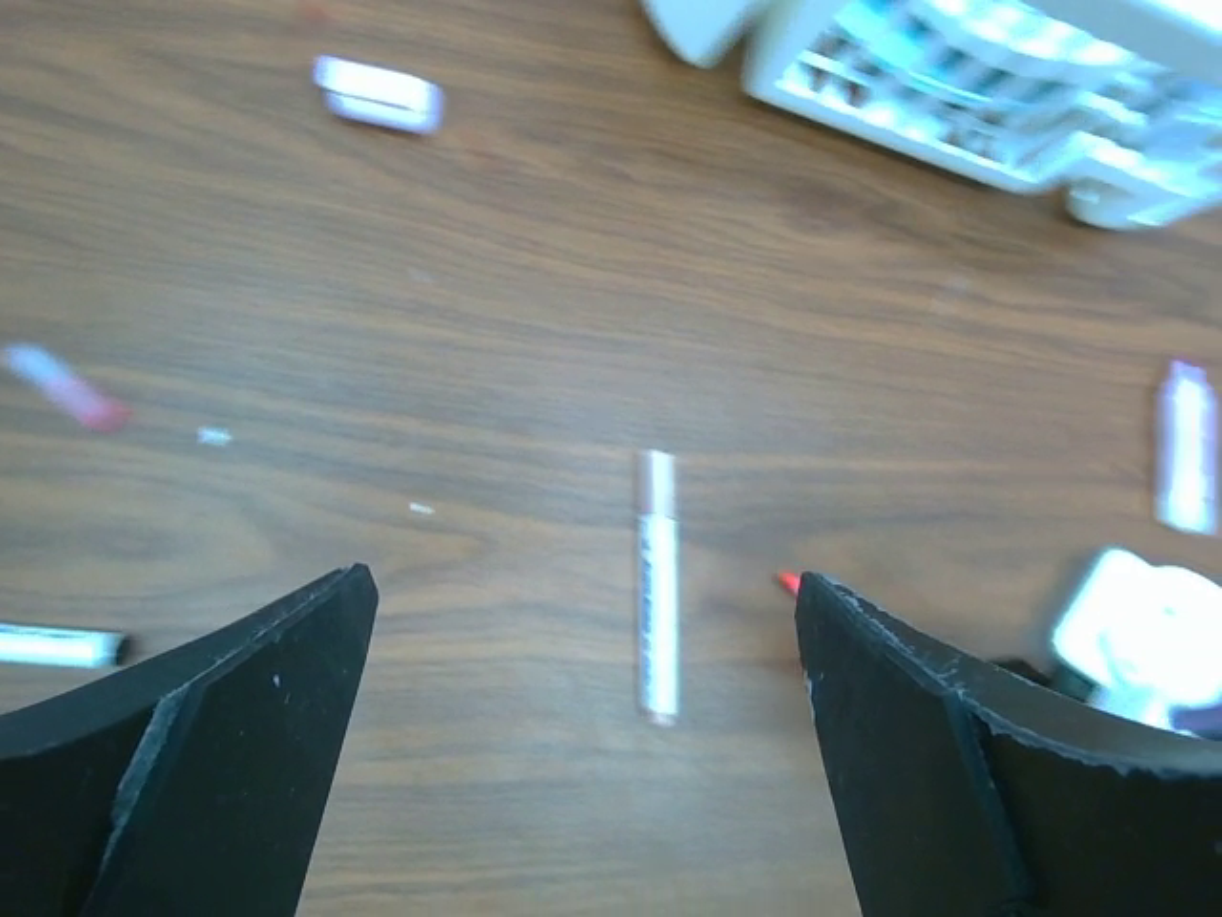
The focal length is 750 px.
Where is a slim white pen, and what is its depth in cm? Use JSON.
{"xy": [655, 472], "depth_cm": 34.5}
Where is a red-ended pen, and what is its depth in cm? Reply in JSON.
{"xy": [31, 363], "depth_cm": 28.7}
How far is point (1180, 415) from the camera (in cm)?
43.1
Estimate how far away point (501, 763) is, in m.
0.32
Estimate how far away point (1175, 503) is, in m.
0.43
